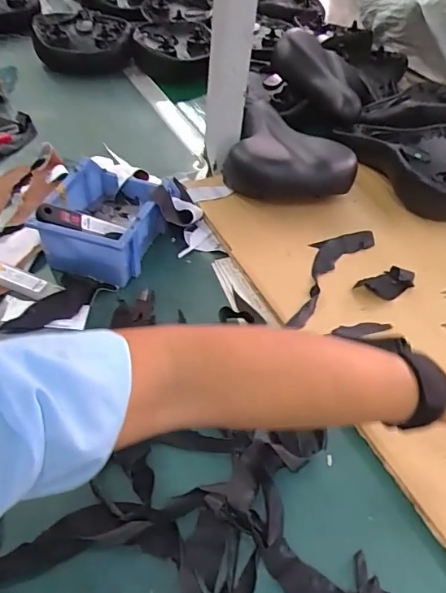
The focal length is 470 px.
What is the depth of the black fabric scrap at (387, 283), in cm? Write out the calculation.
Opposite edges: (353, 288), (414, 274)
Physical span ~ 8.0 cm
Apparent span = sqrt((414 - 353)**2 + (288 - 274)**2) = 63 px
Depth = focal length * physical span / apparent span = 470 * 8.0 / 63 = 59.7 cm
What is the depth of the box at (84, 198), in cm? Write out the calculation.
Opposite edges: (29, 222), (141, 267)
Physical span ~ 15.2 cm
Apparent span = sqrt((141 - 29)**2 + (267 - 222)**2) = 121 px
Depth = focal length * physical span / apparent span = 470 * 15.2 / 121 = 59.0 cm
